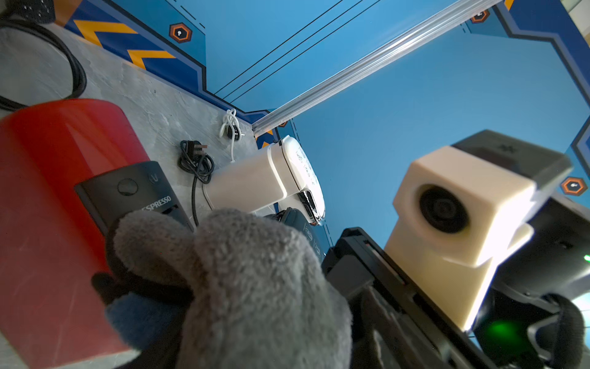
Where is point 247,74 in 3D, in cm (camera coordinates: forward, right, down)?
(58.2, -11.8, -28.3)

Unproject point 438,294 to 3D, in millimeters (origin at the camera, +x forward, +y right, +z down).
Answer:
(111, 80, 57)

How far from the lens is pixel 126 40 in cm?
40.3

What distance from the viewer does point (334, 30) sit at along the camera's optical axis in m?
0.538

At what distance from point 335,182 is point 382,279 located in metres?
0.638

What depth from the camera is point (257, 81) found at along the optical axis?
24.29 inches

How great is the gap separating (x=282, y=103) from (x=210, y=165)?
37.9 centimetres

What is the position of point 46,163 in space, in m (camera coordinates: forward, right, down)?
(0.149, -0.176, -0.012)

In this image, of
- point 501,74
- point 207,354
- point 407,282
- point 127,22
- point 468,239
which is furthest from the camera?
point 501,74

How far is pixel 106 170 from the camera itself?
15.7 centimetres

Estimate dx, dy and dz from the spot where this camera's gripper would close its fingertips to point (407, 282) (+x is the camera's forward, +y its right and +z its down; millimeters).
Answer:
(27, 70, 5)

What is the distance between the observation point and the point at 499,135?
0.085 m

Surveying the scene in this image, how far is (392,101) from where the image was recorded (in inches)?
26.08

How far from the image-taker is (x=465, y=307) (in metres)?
0.100

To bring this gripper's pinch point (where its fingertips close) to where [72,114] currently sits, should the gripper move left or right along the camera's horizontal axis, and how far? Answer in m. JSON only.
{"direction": "left", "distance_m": 0.158}

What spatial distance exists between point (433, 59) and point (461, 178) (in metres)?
0.745

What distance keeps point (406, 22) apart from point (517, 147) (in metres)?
0.698

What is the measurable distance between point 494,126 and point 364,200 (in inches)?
15.61

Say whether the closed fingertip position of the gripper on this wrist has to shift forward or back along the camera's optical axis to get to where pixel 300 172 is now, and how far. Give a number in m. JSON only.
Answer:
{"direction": "forward", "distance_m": 0.320}

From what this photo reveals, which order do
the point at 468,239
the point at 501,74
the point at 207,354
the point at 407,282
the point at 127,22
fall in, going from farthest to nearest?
1. the point at 501,74
2. the point at 127,22
3. the point at 407,282
4. the point at 468,239
5. the point at 207,354

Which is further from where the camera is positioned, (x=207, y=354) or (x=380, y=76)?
(x=380, y=76)

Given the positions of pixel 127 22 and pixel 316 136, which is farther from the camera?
pixel 316 136

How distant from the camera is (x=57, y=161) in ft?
0.489

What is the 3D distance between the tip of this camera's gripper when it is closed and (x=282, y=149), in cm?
33.3

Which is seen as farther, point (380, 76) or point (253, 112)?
point (253, 112)

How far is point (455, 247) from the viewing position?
7.6cm

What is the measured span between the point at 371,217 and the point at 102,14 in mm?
793
